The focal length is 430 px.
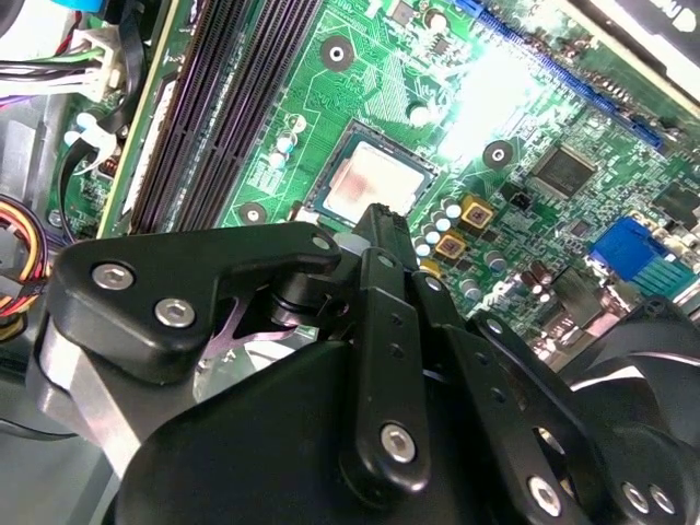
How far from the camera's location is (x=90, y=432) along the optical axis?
0.077 metres

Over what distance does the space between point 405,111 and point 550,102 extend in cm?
5.6

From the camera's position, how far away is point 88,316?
0.217 ft

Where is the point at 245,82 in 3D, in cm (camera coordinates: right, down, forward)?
(-3.7, -6.4, 15.6)

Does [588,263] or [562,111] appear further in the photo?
[588,263]

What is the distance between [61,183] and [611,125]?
0.717 ft

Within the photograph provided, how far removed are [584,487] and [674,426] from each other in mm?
74

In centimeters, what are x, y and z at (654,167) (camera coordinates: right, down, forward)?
(12.8, -3.9, 18.0)

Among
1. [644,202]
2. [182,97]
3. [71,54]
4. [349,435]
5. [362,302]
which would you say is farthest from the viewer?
[644,202]

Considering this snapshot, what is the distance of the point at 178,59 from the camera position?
0.454ft

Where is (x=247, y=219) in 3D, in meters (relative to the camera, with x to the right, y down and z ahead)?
(-0.045, -0.018, 0.192)

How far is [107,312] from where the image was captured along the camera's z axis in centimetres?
6.5

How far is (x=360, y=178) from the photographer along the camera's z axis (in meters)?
0.177

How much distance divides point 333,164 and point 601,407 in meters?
0.138

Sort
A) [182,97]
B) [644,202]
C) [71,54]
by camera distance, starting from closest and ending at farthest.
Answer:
[71,54] → [182,97] → [644,202]

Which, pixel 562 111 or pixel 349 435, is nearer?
pixel 349 435

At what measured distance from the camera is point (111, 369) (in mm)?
69

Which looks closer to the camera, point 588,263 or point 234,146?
point 234,146

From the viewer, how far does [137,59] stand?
12.4 centimetres

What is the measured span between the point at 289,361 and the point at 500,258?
0.488 ft

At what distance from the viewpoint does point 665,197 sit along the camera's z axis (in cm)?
18.3

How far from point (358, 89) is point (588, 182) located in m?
0.106

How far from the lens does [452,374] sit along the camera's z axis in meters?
0.091
